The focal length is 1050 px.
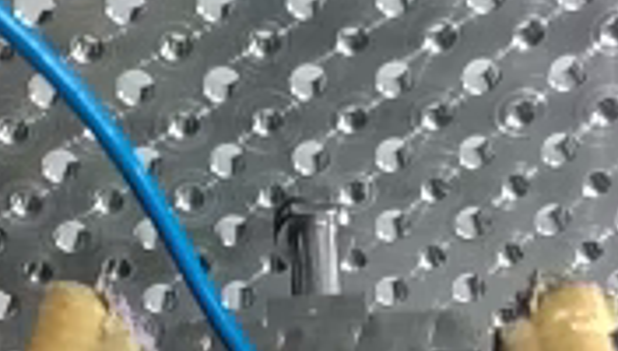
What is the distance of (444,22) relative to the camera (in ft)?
0.777

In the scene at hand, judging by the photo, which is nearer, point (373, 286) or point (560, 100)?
point (560, 100)

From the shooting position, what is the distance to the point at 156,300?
0.274 metres

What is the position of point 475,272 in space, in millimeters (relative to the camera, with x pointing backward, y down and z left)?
(-270, 25, -43)

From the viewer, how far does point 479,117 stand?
0.815 ft

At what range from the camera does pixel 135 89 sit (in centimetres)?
24.3

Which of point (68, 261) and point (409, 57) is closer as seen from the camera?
point (409, 57)

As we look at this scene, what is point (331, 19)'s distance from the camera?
0.235 metres

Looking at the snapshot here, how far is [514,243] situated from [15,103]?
0.126 m

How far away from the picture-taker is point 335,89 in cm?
24.4

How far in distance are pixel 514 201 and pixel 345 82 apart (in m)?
0.053

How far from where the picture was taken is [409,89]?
0.244 metres

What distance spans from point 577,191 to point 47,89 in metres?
0.129

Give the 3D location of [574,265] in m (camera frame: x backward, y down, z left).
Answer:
(-0.270, 0.023, -0.068)

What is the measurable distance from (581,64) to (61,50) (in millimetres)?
118

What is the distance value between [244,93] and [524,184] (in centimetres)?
7.2

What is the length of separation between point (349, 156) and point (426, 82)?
2.6 cm

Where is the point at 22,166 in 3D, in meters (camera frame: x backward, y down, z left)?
(-0.251, -0.002, 0.068)

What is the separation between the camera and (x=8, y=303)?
0.274 m

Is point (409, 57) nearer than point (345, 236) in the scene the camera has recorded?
Yes

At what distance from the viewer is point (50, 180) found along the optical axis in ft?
0.832
